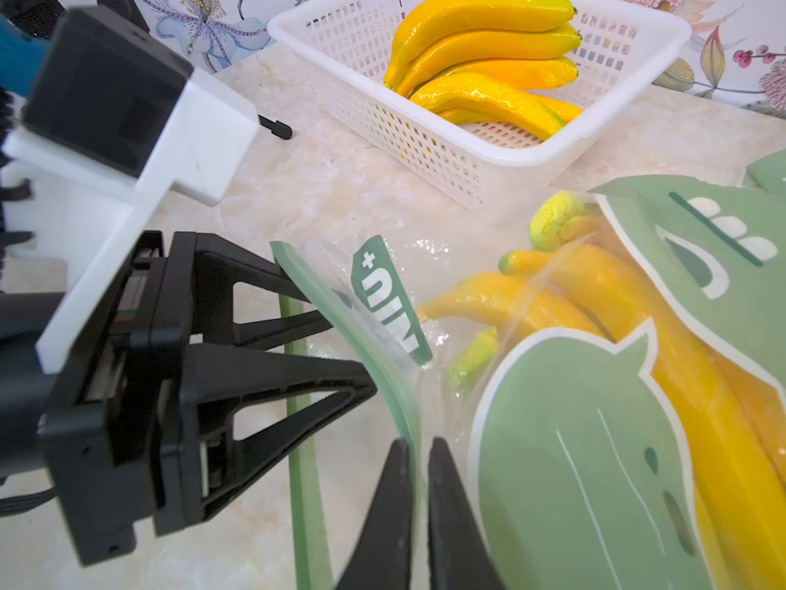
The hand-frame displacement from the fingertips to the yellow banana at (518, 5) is 8.0 centimeters to the right, 13.2 centimeters up and 32.2 centimeters forward.
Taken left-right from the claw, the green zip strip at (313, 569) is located 6.2 centimeters to the left.
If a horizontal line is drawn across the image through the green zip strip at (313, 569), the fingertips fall above it.
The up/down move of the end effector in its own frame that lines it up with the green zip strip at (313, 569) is 14.2 centimeters down.
